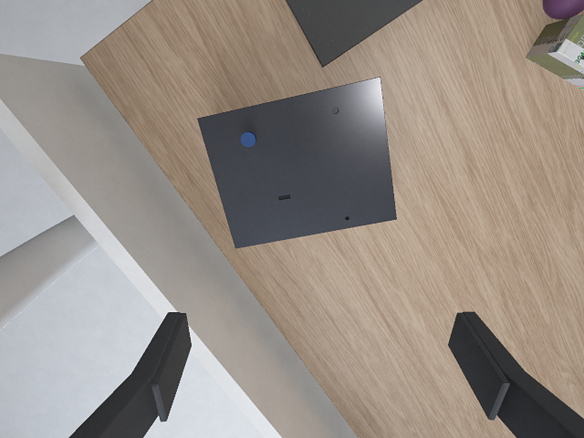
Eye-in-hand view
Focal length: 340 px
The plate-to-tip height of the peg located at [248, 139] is 0.9 centimetres.
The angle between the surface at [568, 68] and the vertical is 0 deg.
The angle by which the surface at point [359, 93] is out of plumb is 90 deg.
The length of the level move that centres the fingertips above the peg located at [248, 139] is 7.0 centimetres.
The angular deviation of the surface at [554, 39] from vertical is 0 deg.
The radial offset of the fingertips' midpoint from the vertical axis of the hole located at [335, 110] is 6.0 centimetres.
